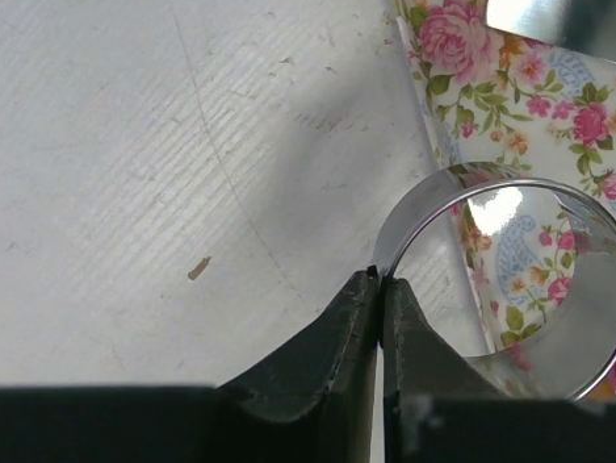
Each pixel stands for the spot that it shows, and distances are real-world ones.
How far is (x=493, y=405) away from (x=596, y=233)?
0.150 metres

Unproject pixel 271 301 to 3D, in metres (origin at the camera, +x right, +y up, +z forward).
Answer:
(-0.014, -0.030, 0.246)

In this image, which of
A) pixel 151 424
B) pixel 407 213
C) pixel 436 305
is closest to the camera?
pixel 151 424

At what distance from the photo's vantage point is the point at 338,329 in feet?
0.340

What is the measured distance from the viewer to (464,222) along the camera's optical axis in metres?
0.236

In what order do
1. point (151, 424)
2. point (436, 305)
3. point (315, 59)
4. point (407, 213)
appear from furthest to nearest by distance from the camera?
point (436, 305), point (315, 59), point (407, 213), point (151, 424)

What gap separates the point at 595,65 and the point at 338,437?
0.216 metres

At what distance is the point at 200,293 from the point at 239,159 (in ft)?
0.190

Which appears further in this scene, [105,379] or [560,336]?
[105,379]

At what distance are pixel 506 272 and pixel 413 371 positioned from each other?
0.176 meters

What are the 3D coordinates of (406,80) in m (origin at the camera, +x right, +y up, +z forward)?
(0.040, 0.061, 0.228)

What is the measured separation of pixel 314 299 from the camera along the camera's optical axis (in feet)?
0.809

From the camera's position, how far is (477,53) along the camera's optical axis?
0.224 metres

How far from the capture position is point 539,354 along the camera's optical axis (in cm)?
17.0

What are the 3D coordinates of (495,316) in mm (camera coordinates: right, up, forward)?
(85, -38, 247)

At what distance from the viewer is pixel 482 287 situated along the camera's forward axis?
0.244 metres

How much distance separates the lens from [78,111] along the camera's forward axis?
23.0 cm

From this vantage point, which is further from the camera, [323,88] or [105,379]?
[105,379]

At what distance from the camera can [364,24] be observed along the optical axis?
0.223 m

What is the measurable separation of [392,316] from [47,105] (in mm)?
176

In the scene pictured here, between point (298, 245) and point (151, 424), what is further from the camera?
point (298, 245)

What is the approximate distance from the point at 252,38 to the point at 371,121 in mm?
56

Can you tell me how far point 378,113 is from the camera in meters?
0.231
